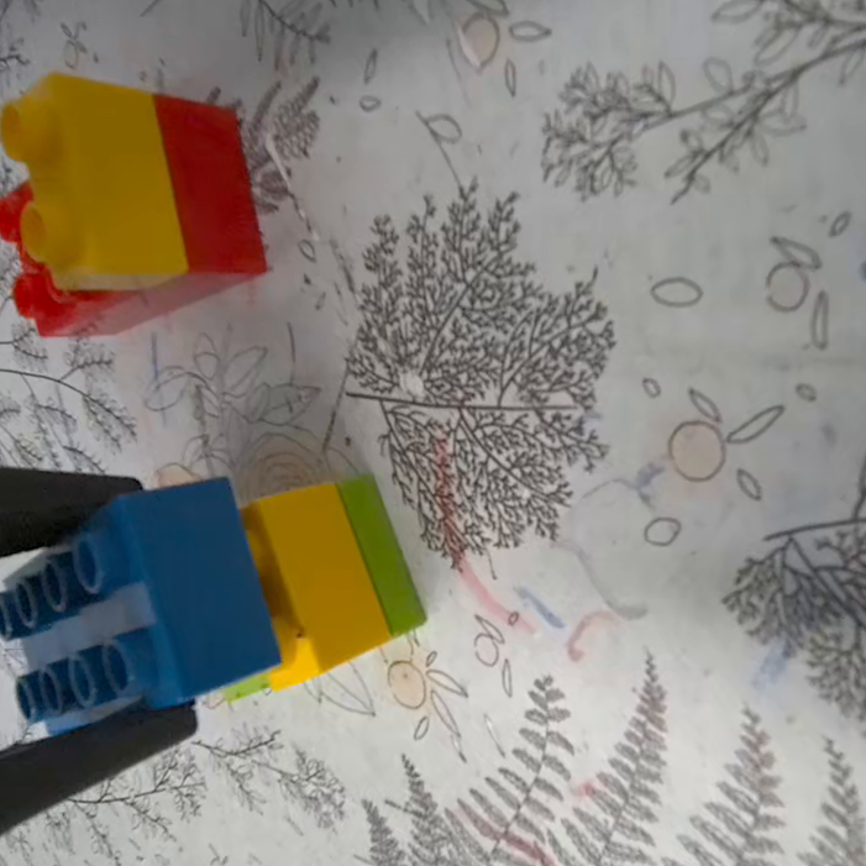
Q: Does the small yellow plastic brick at 79,130 fit in 0.05 m of space side to side? Reply YES or NO.
A: YES
Q: Camera distance of the small yellow plastic brick at 79,130?
A: 0.146 m
